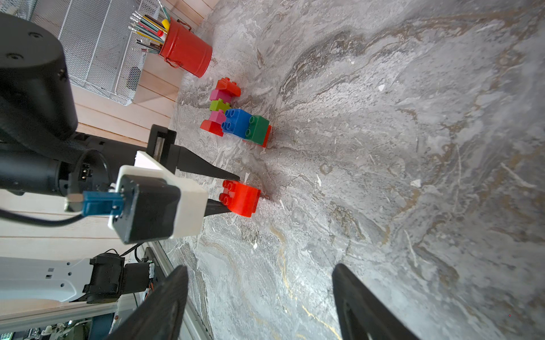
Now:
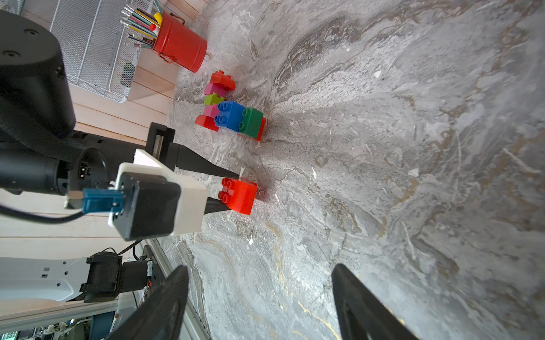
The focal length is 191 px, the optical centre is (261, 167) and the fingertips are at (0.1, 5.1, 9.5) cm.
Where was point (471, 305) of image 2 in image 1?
[471, 311]
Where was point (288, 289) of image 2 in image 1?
[293, 293]
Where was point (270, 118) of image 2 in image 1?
[275, 125]
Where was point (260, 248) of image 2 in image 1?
[264, 253]
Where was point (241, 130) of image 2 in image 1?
[248, 137]
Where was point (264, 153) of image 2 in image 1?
[269, 160]
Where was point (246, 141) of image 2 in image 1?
[251, 147]
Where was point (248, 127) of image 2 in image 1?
[255, 134]
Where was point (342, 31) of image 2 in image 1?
[347, 44]
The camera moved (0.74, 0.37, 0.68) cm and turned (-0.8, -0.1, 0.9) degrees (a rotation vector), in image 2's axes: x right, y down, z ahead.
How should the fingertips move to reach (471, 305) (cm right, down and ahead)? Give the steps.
Same point in image 1: (471, 311)
Lens distortion: small
Without the rotation = (471, 311) rotated by (0.8, 0.1, -0.9) degrees = (472, 304)
Parallax in x = 472 - 471 = 1 px, too small to triangulate
Depth by eye ≈ 10.7 cm
Right of the camera ≈ 11.8 cm
Down from the camera ≈ 7.2 cm
Offset = (right, down, depth) - fingertips = (11.8, 7.2, 10.7) - (0.1, 5.1, 9.5) = (11.7, 2.1, 1.2) cm
Would the fingertips close on that exact spot? no
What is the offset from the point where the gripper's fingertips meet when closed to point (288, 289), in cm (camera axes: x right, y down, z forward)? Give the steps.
Same point in image 1: (293, 293)
Lens distortion: small
Without the rotation = (293, 293) rotated by (0.8, 0.1, -0.9) degrees = (295, 289)
Parallax in x = 295 - 288 = 7 px, too small to triangulate
Depth by eye ≈ 19.5 cm
Right of the camera ≈ 2.8 cm
Down from the camera ≈ 11.7 cm
Offset = (right, down, depth) - fingertips = (2.8, 11.7, 19.5) - (0.1, 5.1, 9.5) = (2.7, 6.6, 10.0) cm
Would the fingertips close on that exact spot? no
